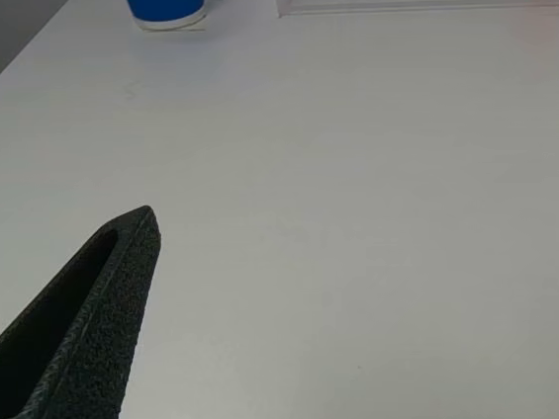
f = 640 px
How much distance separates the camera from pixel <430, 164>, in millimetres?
Roughly 350 mm
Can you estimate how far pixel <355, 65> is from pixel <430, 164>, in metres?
Roughly 0.128 m
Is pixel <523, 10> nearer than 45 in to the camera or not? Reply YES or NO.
YES
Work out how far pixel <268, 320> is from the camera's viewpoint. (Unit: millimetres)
Roughly 279 mm
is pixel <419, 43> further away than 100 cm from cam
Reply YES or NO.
NO
